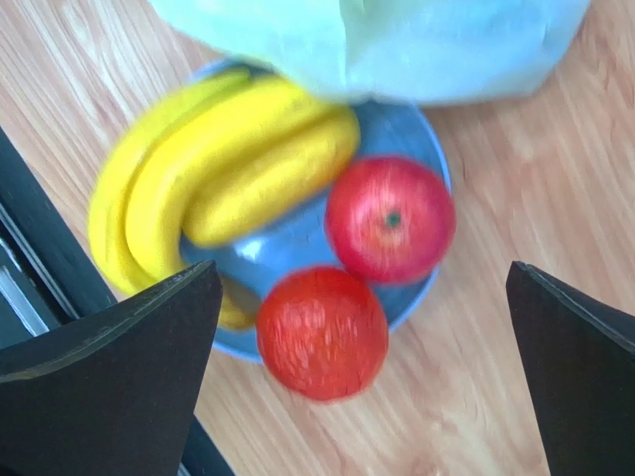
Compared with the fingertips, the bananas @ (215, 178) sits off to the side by 7.9 cm to the left.
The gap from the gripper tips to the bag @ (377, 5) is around 14.6 cm.
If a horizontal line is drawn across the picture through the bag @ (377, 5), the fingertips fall below it.
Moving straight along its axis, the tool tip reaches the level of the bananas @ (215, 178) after 10.0 cm.
